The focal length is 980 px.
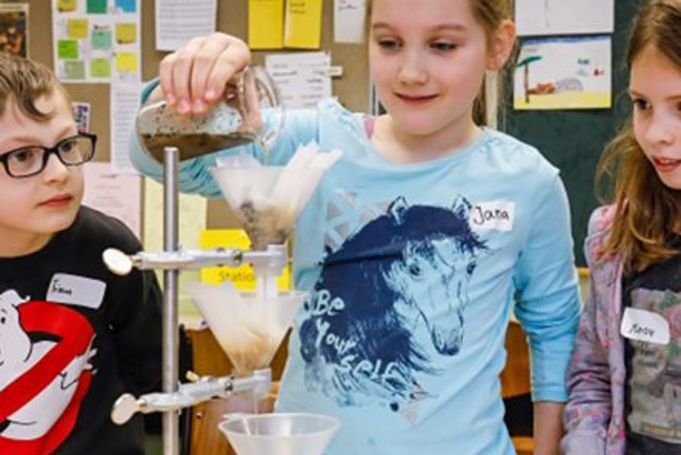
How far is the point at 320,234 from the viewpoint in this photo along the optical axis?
146cm

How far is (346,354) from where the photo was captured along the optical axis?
141 centimetres

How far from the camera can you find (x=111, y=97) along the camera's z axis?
3904 mm

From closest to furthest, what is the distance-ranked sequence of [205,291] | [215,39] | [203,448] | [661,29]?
1. [205,291]
2. [215,39]
3. [661,29]
4. [203,448]

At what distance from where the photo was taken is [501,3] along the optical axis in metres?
1.49

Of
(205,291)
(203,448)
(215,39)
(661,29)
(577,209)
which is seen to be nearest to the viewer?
(205,291)

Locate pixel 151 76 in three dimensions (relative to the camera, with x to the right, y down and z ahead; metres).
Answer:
(-0.73, -0.58, 3.84)

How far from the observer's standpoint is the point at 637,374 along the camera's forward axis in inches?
54.7

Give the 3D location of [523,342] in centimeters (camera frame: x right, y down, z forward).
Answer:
(57, 36, 304)

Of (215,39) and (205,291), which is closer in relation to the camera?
(205,291)

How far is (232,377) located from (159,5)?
3.16 meters

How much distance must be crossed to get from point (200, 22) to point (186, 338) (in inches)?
62.0

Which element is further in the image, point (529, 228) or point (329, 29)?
point (329, 29)

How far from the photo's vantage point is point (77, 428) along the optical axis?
1.56 meters

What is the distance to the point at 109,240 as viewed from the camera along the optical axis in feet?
5.38

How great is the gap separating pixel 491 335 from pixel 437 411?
144 millimetres

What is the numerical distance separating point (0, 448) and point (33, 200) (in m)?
0.39

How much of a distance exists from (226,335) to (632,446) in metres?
0.73

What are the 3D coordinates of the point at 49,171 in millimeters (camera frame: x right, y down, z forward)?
(-429, -82, 1472)

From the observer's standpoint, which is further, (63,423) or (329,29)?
(329,29)

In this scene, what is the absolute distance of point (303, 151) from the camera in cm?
104

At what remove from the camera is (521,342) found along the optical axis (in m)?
3.04

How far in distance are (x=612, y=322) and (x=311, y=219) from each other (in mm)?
464
